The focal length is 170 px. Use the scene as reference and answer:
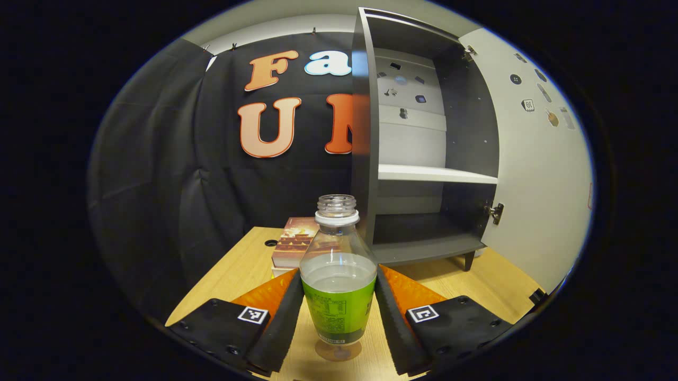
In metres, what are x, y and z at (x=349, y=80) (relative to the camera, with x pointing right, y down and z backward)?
(0.055, -0.595, -0.623)

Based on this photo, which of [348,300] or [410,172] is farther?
[410,172]

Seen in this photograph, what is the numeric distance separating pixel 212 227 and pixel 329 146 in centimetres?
74.5

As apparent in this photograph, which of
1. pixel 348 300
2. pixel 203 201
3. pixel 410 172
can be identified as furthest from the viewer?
pixel 203 201

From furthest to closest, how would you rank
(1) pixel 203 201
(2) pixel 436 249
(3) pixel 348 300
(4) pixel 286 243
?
(1) pixel 203 201 → (4) pixel 286 243 → (2) pixel 436 249 → (3) pixel 348 300

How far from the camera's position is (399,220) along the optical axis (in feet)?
1.627

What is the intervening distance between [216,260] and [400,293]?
3.152 feet

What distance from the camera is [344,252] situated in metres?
0.115

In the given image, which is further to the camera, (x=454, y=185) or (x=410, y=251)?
(x=454, y=185)

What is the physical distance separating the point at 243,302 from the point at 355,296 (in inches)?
3.09

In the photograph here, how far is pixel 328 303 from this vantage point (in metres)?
0.101

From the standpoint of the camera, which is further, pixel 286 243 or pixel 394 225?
pixel 394 225

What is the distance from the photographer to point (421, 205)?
545 mm

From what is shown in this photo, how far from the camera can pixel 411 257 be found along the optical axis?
309mm

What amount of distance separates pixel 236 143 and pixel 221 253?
66.7 centimetres

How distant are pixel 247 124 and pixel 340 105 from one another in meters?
0.447

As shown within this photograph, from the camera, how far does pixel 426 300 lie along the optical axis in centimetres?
7.4

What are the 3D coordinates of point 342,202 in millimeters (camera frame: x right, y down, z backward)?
(3, 8, -122)

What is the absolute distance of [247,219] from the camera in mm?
795

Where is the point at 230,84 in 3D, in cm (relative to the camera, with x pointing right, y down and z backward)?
(-58.6, -67.1, -59.4)

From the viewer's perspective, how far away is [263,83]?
2.019 ft

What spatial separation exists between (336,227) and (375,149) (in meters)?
0.191

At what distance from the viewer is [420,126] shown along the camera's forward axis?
51.1cm
